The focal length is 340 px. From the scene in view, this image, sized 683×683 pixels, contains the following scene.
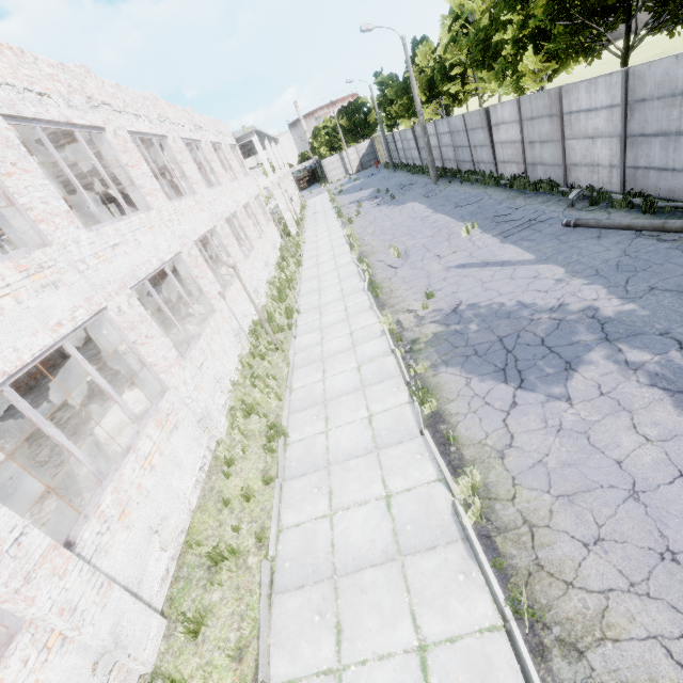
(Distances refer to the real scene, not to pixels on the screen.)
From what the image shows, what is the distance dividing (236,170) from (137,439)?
20.1m

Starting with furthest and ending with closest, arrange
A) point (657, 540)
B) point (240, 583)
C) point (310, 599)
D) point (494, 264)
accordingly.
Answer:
point (494, 264), point (240, 583), point (310, 599), point (657, 540)

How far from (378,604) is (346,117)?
200ft

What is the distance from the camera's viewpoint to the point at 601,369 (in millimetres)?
6203

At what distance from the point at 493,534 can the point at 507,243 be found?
34.0 feet

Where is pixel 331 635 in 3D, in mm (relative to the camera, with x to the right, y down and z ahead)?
(-130, 3760, 4367)

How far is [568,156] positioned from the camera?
1376cm

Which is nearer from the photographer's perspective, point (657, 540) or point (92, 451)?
point (657, 540)

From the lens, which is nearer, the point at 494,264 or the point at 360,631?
the point at 360,631

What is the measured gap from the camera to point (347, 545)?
5.25 m

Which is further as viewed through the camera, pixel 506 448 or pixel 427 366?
pixel 427 366

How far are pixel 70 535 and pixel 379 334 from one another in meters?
7.86

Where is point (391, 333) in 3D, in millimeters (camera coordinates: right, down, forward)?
(1436, -232, 9883)

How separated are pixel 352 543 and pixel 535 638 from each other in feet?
8.14

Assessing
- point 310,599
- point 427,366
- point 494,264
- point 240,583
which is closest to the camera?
point 310,599

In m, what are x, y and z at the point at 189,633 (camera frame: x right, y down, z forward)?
(-2.15, 4.12, 4.82)

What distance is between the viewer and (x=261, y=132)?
1125 inches

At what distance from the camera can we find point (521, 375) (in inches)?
268

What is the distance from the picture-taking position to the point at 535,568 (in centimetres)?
416

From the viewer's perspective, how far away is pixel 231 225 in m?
27.5

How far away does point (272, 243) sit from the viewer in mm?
24047

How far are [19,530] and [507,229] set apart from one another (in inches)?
588

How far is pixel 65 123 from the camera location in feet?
25.2
